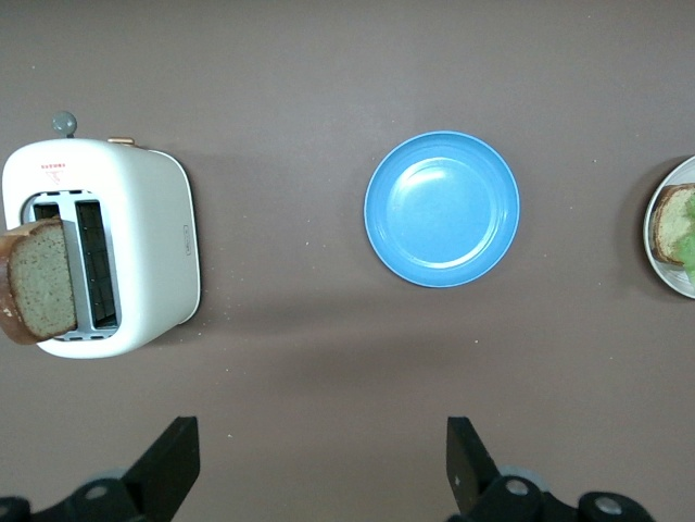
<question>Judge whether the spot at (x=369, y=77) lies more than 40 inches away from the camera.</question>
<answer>no</answer>
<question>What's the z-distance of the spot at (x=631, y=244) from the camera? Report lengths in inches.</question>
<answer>It's 22.2 inches away.</answer>
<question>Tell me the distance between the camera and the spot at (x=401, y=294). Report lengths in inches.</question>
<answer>Approximately 22.8 inches.</answer>
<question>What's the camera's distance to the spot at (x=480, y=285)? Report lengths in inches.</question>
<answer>I'd say 22.7 inches.</answer>
